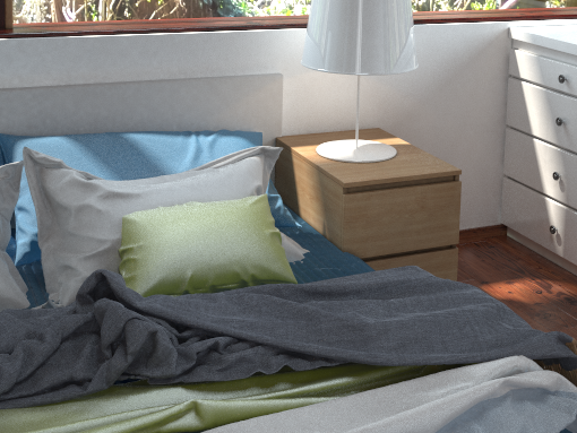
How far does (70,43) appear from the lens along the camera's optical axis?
3.28 metres

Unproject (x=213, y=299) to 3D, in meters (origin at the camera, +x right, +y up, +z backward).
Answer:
(-0.18, -0.19, -2.47)

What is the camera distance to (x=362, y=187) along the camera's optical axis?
10.4 feet

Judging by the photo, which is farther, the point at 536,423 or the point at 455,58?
the point at 455,58

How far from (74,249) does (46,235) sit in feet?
0.38

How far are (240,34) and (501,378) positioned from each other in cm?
177

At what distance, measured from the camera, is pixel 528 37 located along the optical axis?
379 cm

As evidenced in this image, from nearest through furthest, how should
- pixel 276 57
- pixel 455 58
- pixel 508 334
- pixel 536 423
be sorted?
pixel 536 423 → pixel 508 334 → pixel 276 57 → pixel 455 58

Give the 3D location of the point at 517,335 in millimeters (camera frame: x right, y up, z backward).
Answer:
(526, -268, -2334)

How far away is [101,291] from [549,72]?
6.66ft

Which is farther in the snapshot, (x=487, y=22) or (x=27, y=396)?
(x=487, y=22)

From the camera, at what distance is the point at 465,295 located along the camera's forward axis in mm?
2498

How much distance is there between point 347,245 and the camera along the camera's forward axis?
3.18 m

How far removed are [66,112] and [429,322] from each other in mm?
1548

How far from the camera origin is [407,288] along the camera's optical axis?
2.57m

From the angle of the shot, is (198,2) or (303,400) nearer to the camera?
(303,400)

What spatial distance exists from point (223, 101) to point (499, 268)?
1.25m

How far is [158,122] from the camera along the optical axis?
11.3 feet

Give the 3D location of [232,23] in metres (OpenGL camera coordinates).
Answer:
(-0.21, 0.69, -3.56)

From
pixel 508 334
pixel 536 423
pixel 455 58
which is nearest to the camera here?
pixel 536 423

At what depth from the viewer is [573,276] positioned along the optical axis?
3.78 meters

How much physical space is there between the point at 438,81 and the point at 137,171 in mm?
1296

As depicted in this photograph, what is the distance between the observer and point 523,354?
2261 millimetres
